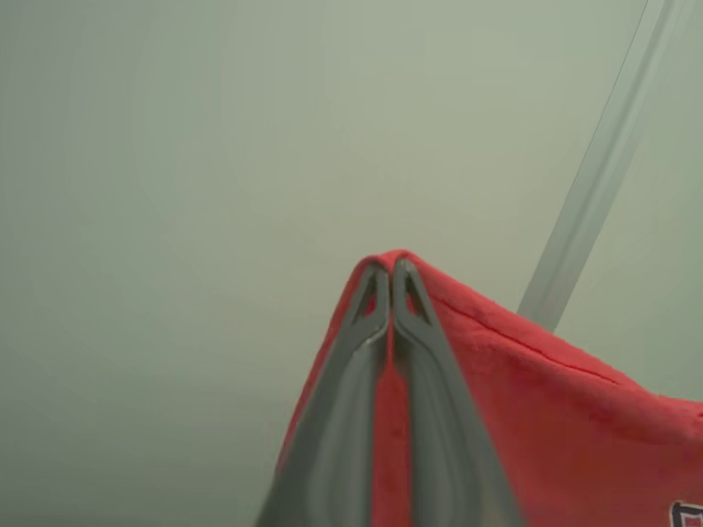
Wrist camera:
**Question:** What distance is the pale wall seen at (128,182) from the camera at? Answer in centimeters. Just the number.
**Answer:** 42.1

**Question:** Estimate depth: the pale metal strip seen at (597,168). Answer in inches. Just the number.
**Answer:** 19.1

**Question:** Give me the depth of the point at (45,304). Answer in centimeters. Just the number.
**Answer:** 43.9

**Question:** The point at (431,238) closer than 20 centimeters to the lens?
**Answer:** no

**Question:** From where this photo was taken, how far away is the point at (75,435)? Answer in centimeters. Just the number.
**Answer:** 47.9

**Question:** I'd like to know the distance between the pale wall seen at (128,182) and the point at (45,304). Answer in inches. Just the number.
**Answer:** 7.1

